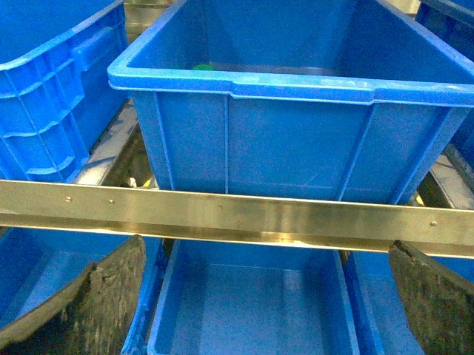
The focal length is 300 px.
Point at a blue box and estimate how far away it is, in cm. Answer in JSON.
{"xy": [232, 299], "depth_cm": 83.8}
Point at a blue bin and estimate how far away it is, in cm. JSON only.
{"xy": [60, 44], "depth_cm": 34.6}
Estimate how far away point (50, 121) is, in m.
0.345
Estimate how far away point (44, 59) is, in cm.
32.5
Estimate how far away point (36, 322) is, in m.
0.062
